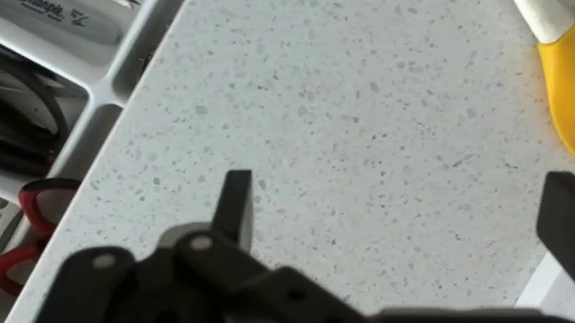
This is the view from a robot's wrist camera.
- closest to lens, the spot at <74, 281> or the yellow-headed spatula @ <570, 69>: the spot at <74, 281>
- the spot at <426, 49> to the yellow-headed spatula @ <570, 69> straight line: 77 mm
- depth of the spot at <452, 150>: 293 mm
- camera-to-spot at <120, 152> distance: 258 mm
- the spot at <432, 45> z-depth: 274 mm
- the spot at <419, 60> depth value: 275 mm
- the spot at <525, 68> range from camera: 288 mm
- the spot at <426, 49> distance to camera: 275 mm
